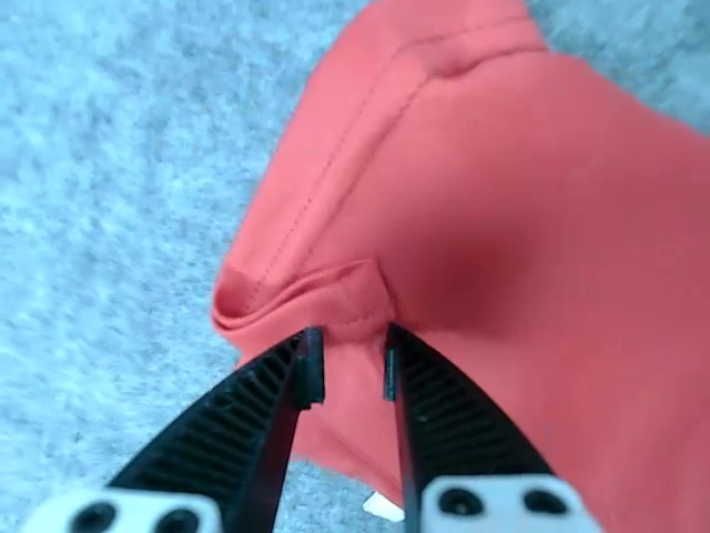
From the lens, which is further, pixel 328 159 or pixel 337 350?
pixel 337 350

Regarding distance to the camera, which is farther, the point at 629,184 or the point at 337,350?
the point at 337,350

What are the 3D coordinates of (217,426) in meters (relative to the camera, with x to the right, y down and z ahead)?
(-0.023, 0.031, 0.093)

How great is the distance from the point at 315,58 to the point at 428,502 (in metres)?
0.09

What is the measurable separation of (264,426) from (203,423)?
11 millimetres

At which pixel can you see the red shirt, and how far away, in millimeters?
(499, 221), 121 millimeters

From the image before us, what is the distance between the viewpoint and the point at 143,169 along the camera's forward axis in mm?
122

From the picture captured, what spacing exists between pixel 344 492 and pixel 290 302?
89 millimetres

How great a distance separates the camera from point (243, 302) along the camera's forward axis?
132 mm

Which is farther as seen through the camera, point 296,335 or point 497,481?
point 296,335

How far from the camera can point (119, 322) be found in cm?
14.5

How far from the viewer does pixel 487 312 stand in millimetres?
136

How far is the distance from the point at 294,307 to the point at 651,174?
0.09 meters

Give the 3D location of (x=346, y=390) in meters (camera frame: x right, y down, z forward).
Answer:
(0.001, 0.038, 0.147)

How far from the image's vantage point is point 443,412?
0.10 meters

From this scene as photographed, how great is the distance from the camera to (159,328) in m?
0.15

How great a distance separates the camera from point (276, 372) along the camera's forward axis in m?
0.11

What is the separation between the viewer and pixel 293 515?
0.612ft
